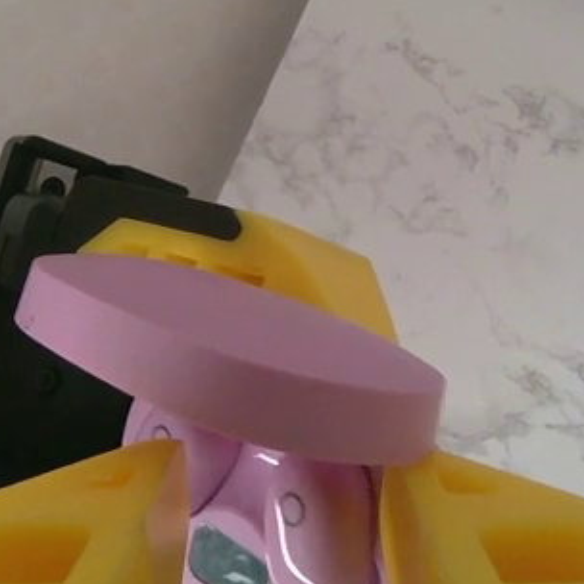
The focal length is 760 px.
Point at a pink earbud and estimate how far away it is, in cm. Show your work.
Pixel: (319, 531)
Edges: (266, 535), (375, 535)
Span in pixels = 375 − 266 = 109 px
True span ≈ 1.5 cm
Distance from the camera = focal length × true span / span in pixels = 760 × 1.5 / 109 = 10.5 cm
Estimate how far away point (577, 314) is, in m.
0.441
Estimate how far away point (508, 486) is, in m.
0.077
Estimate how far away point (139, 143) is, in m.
0.784
